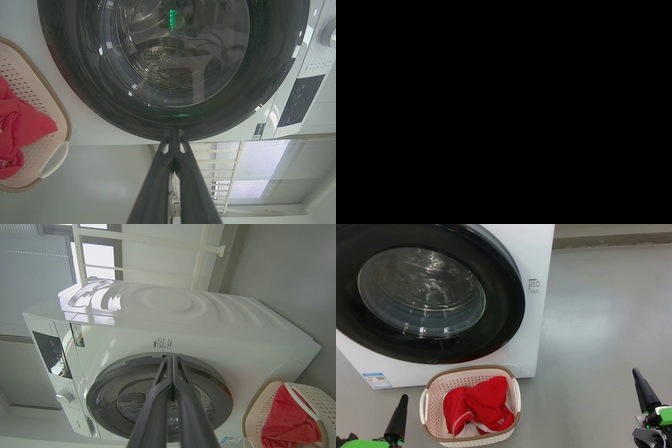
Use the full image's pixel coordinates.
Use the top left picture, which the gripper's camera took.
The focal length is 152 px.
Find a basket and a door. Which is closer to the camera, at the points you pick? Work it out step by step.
Basket: at (61, 124), depth: about 42.0 cm
Door: at (68, 62), depth: about 31.7 cm
Compare the depths: 31.7 < 42.0
Answer: door
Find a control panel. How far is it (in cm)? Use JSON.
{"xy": [301, 99], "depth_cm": 39.8}
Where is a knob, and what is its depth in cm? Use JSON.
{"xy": [335, 30], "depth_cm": 28.8}
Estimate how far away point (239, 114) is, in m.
0.367
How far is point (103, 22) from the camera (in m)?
0.313
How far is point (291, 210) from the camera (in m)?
2.240
